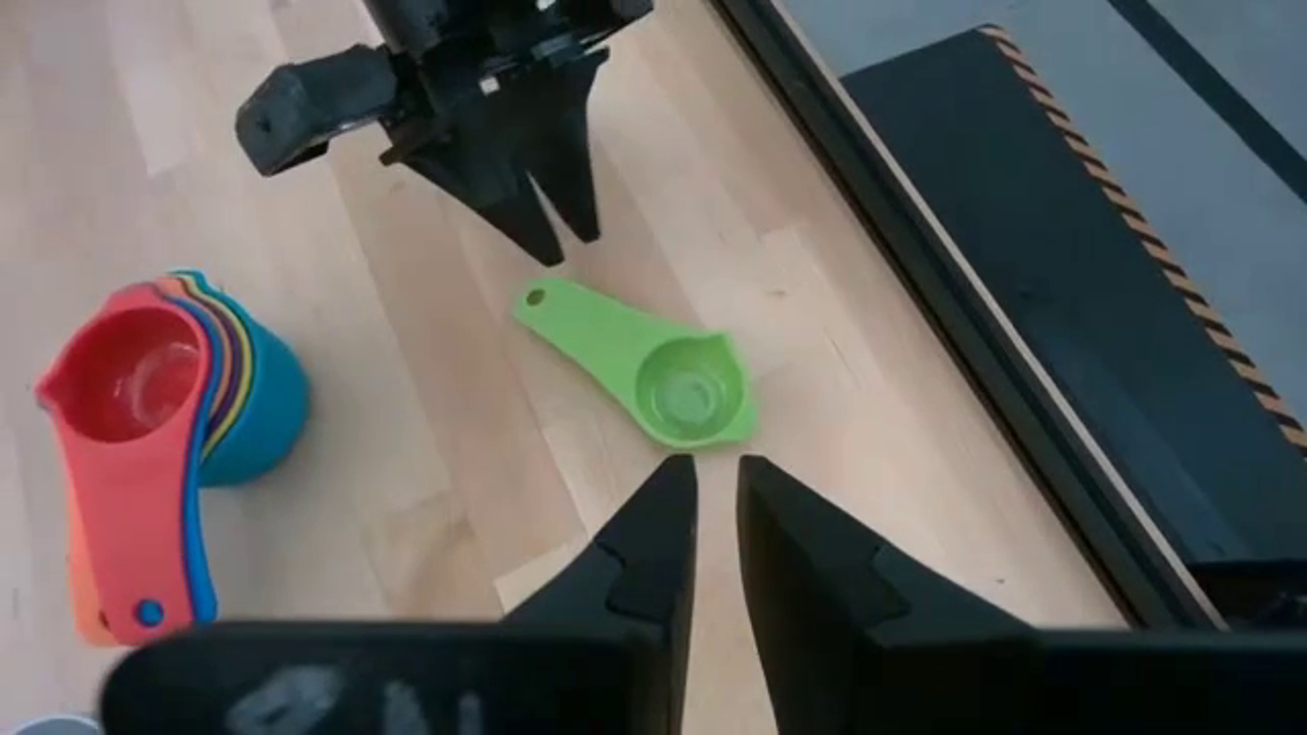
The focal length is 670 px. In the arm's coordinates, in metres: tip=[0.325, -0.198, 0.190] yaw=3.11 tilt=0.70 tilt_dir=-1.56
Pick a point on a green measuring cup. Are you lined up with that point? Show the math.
Green measuring cup: at (668, 368)
Going straight down, the gripper lands at: (692, 558)
Error right in the picture ≈ -0.010 m
Error up in the picture ≈ 0.086 m
Picture right, in the arm's axes = (cos(yaw), sin(yaw)) = (cos(3.11), sin(3.11)) = (-1.000, 0.032)
Picture up, in the arm's axes = (-sin(yaw), cos(yaw)) = (-0.032, -1.000)
Move = error right × picture right + error up × picture up = -0.010 × (-1.000, 0.032) + 0.086 × (-0.032, -1.000) = (0.007, -0.086) m
Goal = tip + move = (0.325, -0.198) + (0.007, -0.086) = (0.332, -0.284) m
Distance to move = √(0.007² + (-0.086)²) = 0.086 m
Lined up (within 0.02 m)? 0.086 ≥ 0.02, so no
